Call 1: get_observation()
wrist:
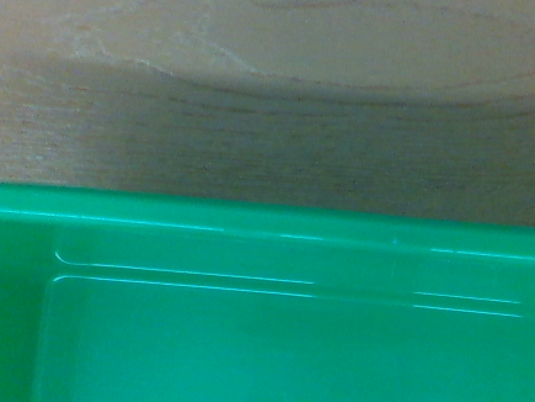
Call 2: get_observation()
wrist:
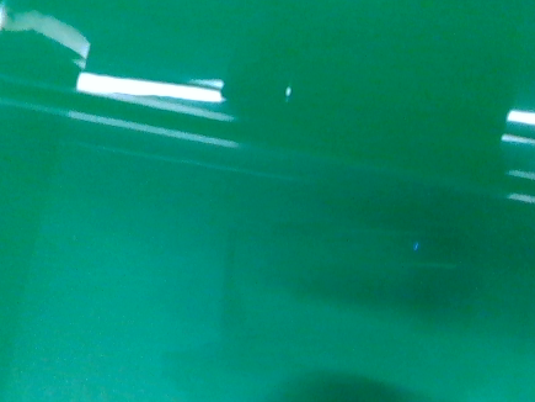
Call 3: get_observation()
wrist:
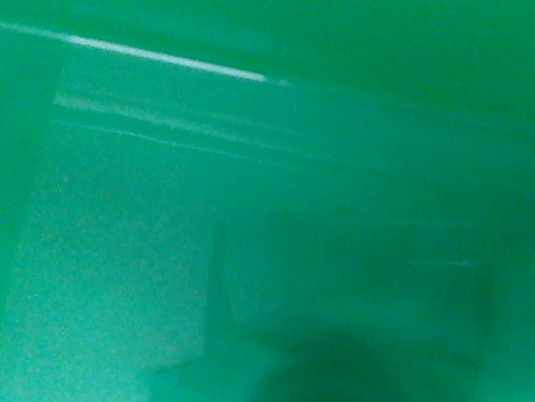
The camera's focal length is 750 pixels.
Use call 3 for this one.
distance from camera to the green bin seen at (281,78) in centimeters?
19.3
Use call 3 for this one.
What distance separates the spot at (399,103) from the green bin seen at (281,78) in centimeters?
3.1
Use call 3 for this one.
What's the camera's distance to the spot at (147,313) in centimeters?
19.3
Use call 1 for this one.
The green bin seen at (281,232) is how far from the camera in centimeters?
25.1
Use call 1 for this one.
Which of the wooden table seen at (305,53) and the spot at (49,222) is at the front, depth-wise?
spot at (49,222)
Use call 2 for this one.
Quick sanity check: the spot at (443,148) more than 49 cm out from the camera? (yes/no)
No
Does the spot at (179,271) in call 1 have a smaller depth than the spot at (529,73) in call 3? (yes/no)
No
